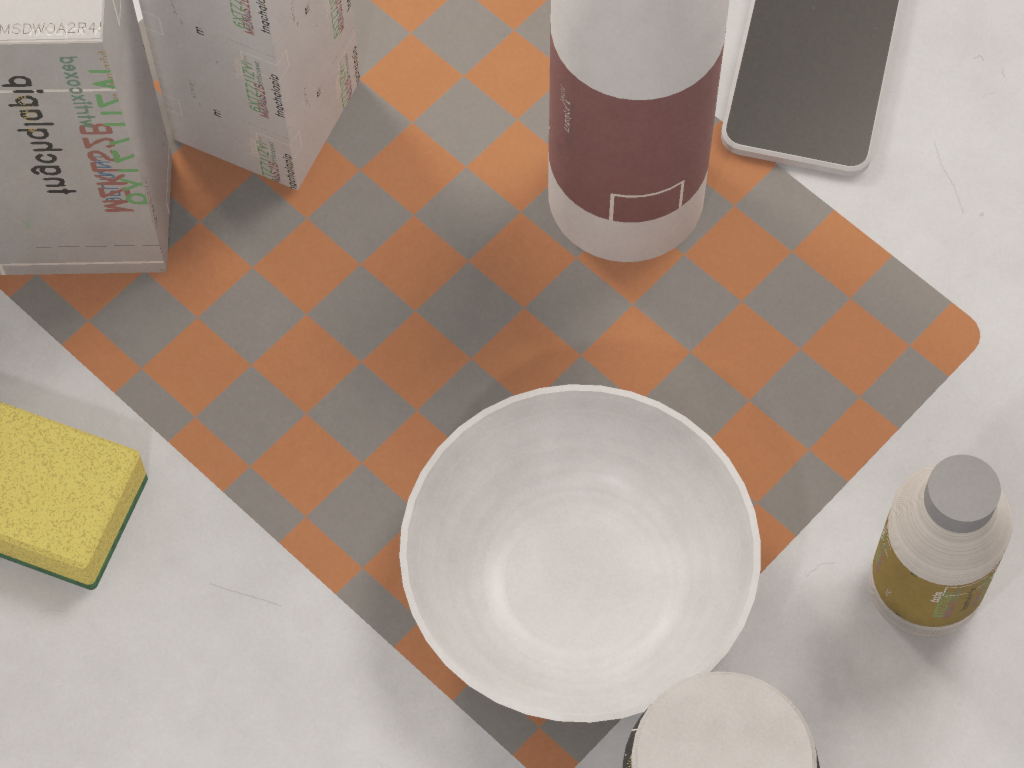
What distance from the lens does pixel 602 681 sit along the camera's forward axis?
1137 mm

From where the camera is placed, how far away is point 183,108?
4.032 feet

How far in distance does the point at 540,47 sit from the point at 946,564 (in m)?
0.361

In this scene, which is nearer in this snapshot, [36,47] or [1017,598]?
[36,47]

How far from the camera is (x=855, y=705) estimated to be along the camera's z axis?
1.143 m

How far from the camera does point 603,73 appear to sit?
42.77 inches

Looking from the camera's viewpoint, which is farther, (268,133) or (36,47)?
(268,133)

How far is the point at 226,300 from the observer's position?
48.35 inches

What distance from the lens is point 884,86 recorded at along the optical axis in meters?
1.267

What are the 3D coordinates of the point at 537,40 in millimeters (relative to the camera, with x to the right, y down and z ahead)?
(13, -172, 1288)

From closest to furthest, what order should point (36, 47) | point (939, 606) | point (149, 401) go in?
point (36, 47) → point (939, 606) → point (149, 401)

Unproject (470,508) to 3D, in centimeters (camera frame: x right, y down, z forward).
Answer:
(-1.9, 5.6, 116.6)

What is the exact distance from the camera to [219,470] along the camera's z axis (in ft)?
3.909

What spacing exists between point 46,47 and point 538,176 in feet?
0.953

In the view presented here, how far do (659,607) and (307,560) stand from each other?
0.530 feet

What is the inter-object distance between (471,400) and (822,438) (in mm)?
164

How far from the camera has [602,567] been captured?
116.6cm
